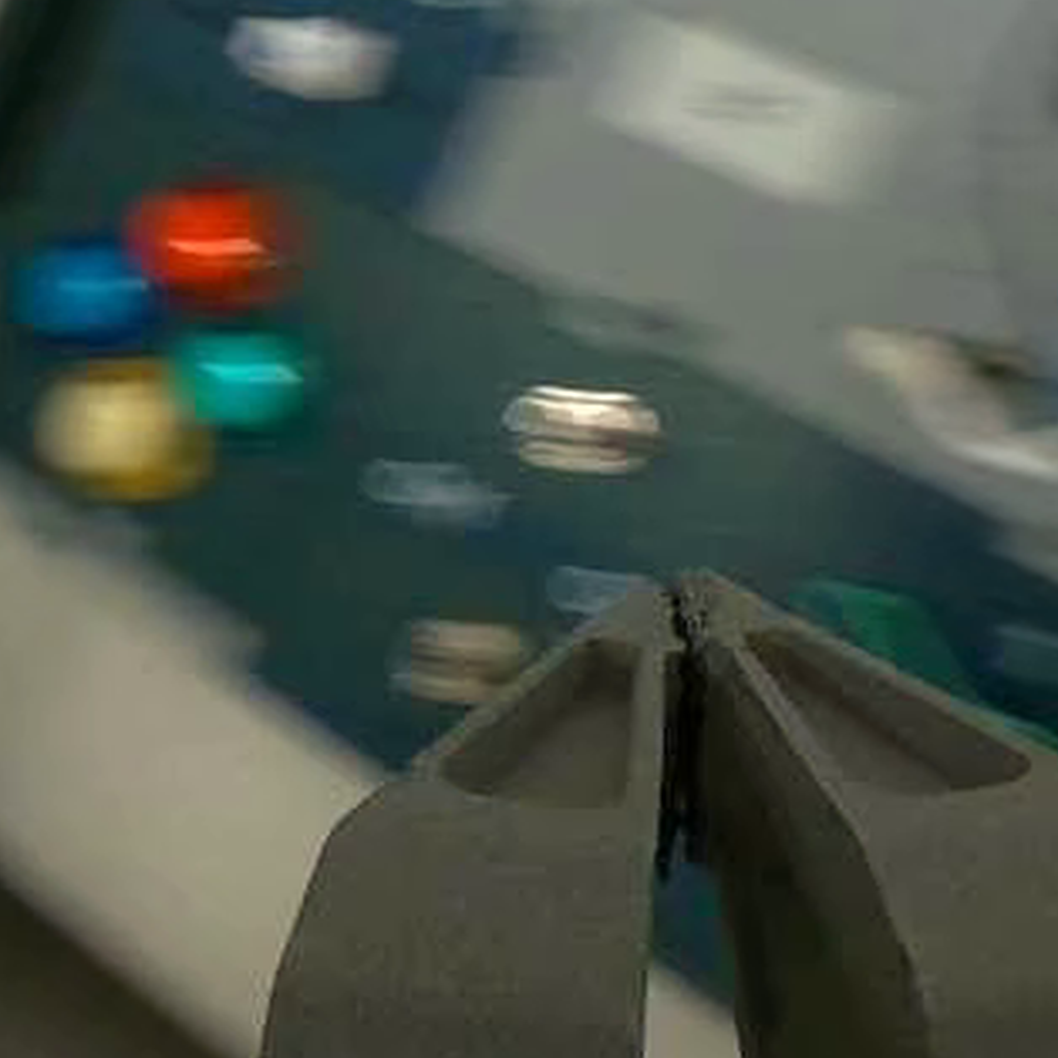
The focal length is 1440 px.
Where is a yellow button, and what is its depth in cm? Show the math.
Pixel: (116, 429)
Opposite edges: (117, 357), (127, 502)
Span in pixels = √((127 - 117)² + (502 - 357)²) = 145 px
Actual span ≈ 3.3 cm
Distance from the camera = focal length · actual span / span in pixels = 1440 · 3.3 / 145 = 32.8 cm
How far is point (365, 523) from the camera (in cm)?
30.8
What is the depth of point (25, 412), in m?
0.342
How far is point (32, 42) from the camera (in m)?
0.355
